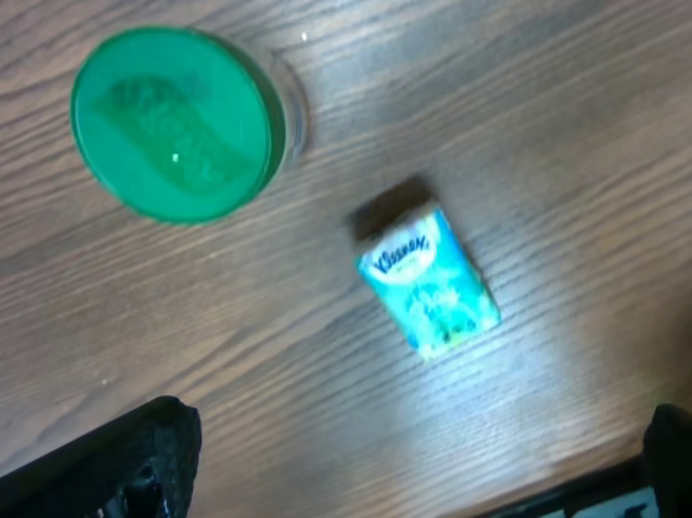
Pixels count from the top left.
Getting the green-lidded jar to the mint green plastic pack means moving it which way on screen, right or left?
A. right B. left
A
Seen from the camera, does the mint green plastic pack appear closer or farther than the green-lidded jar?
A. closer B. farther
B
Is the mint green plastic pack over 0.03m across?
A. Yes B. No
A
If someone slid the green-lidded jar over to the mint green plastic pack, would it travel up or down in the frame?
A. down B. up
A
